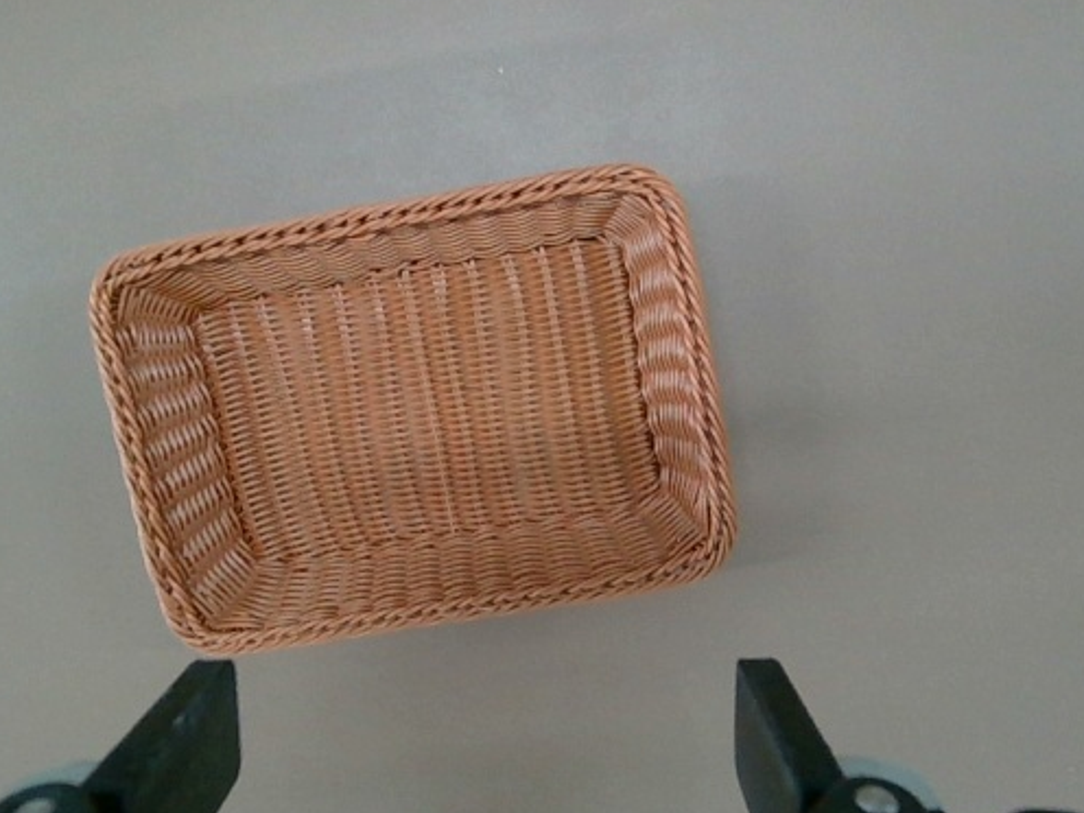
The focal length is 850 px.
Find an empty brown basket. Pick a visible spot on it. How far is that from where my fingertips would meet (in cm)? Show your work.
Where the fingertips would meet: at (489, 679), depth ≈ 16.4 cm
Empty brown basket: at (678, 352), depth ≈ 49.0 cm
Forward = object depth - fingertip depth = 49.0 - 16.4 = 32.6 cm
Right of the fingertips ≈ 8.9 cm
Down from the fingertips ≈ -6.6 cm
Straight-line distance = √(forward² + right² + down²) = √(32.6² + 8.9² + (-6.6)²) = 34.4 cm
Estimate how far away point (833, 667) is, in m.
0.562
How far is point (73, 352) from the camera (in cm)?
54.6
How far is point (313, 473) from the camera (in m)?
0.551
